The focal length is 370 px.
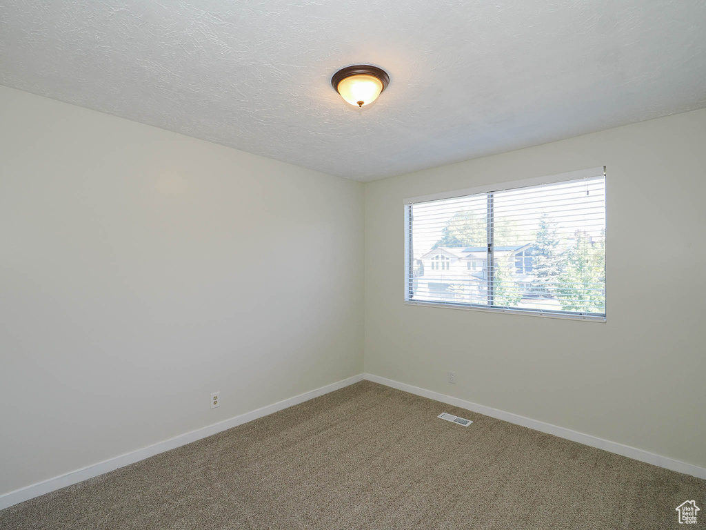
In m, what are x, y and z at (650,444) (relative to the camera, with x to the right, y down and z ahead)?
(2.23, 1.35, 2.76)

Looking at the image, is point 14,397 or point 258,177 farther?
point 258,177

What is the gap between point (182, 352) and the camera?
308cm

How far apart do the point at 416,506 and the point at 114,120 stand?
336 cm

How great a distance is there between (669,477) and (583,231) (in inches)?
73.2

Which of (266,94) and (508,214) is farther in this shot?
(508,214)

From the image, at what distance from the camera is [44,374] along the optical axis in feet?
7.90

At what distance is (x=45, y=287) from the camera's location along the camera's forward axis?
2404 millimetres

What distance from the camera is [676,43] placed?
1778mm

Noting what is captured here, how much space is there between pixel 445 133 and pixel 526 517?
2.71 meters

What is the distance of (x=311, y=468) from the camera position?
270cm

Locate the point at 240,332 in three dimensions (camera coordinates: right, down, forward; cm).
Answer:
(-106, 64, 349)

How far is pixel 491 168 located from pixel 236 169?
2.46 metres

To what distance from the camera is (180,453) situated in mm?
2912

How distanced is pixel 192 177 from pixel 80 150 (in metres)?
0.79

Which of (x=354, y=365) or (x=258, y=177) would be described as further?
(x=354, y=365)

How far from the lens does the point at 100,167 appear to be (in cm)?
263

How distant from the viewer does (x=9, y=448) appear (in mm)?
2277

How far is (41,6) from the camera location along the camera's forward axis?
5.09 feet

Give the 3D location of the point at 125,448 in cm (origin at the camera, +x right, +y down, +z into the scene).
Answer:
(-171, 137, 276)

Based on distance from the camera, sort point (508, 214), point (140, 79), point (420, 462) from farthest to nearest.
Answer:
point (508, 214), point (420, 462), point (140, 79)

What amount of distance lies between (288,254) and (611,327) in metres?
2.98

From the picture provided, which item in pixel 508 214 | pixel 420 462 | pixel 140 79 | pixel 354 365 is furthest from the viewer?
pixel 354 365
